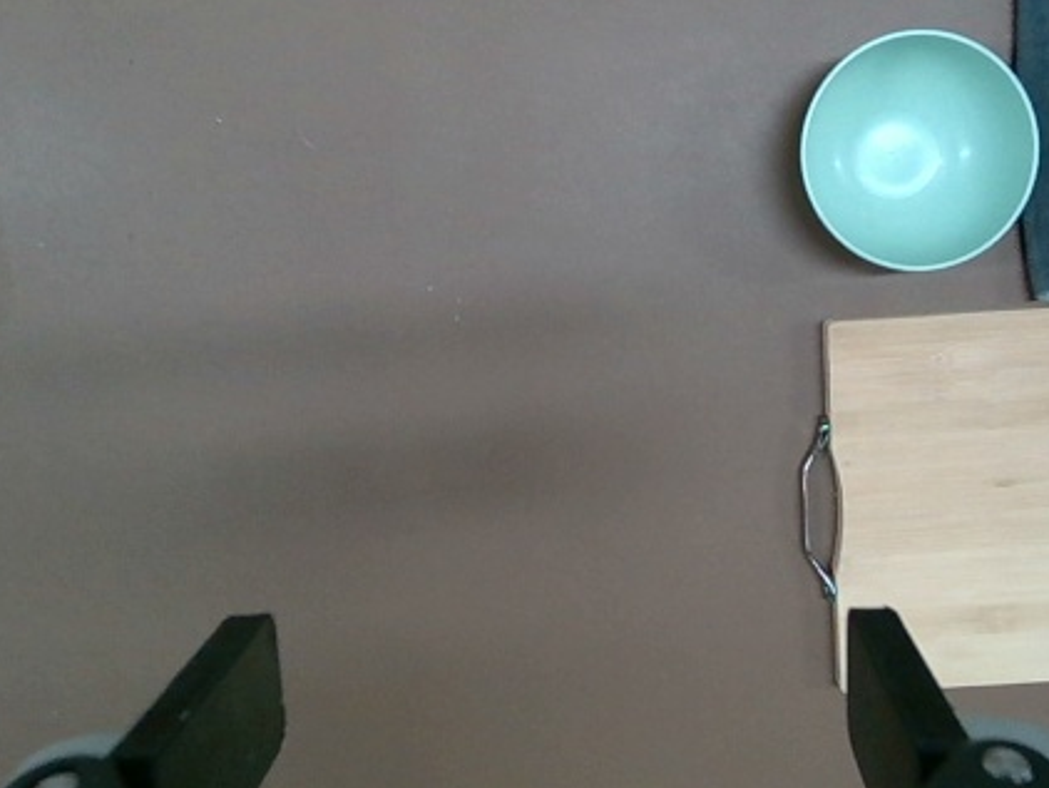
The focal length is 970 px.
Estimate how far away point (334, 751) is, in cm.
61.3
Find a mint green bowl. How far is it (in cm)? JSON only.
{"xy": [918, 135], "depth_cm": 57.2}
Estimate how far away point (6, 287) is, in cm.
58.8
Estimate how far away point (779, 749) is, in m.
0.613
